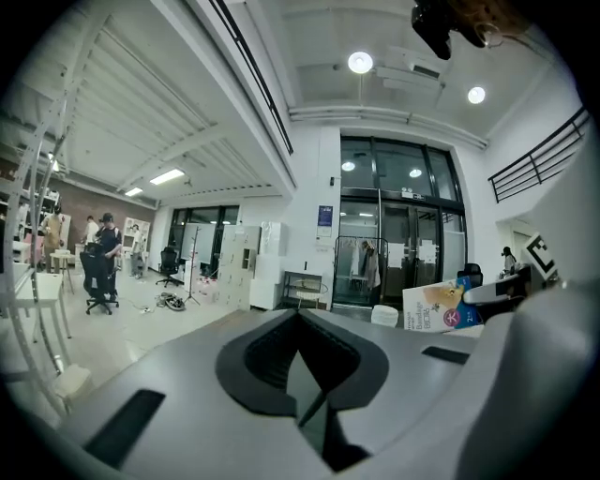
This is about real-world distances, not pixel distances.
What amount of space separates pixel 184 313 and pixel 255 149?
2822 millimetres

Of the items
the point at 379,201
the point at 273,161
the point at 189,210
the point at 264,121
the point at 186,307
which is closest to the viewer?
the point at 264,121

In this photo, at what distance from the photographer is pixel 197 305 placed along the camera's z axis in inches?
93.27

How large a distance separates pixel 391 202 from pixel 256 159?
111.83 inches

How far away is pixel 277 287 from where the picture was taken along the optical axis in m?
2.46

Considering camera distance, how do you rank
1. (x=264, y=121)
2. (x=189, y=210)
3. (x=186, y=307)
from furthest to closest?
(x=189, y=210), (x=186, y=307), (x=264, y=121)

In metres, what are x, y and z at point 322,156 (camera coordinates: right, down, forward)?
(0.647, -1.974, 2.956)

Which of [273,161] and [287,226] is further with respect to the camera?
[287,226]

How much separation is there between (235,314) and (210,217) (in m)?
2.86

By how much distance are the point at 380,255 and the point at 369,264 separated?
581 millimetres

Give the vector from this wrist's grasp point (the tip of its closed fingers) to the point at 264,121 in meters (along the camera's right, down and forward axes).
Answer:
(-0.357, -1.447, 1.227)

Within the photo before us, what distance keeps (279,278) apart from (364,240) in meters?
1.71

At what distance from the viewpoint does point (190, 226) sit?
3.87m

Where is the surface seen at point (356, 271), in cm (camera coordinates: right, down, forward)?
(106.7, 52.3, 230.8)

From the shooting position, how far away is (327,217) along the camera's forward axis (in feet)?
9.08

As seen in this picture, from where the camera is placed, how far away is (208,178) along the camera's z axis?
2.72m

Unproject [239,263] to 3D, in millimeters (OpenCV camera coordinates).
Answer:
(-1061, 435, 2595)

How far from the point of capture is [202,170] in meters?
2.36

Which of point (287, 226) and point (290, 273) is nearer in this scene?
point (290, 273)

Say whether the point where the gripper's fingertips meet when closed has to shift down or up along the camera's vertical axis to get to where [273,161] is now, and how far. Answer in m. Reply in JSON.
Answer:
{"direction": "up", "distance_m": 1.170}

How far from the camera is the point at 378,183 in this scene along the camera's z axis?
285.8 cm

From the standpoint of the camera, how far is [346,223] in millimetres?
2926

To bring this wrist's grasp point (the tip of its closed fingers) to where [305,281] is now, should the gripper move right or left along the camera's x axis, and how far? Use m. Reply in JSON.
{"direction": "right", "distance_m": 0.181}

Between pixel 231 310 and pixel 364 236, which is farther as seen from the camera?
pixel 364 236

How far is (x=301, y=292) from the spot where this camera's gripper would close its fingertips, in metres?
2.03

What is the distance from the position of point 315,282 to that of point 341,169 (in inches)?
104.89

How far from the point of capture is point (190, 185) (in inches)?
91.28
